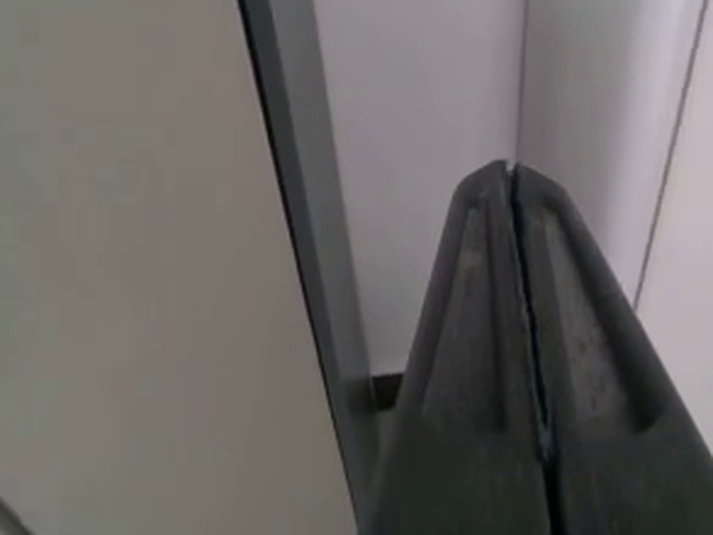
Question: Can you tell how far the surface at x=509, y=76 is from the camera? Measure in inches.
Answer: Close to 28.3 inches.

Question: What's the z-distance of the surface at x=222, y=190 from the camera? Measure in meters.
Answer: I'd say 0.398 meters.

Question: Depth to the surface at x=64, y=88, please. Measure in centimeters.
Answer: Depth: 35.3 centimeters.

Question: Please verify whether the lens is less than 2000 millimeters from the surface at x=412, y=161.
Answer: yes

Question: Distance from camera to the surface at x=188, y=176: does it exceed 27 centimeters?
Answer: yes

